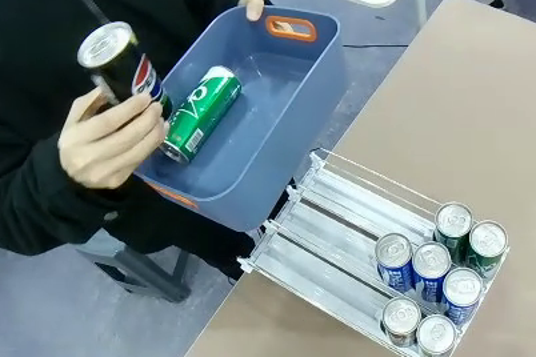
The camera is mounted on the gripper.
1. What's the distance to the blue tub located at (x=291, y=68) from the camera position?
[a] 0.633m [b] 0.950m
a
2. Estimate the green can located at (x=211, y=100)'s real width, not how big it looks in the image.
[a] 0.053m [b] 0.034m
a
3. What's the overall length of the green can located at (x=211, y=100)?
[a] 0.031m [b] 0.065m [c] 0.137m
c
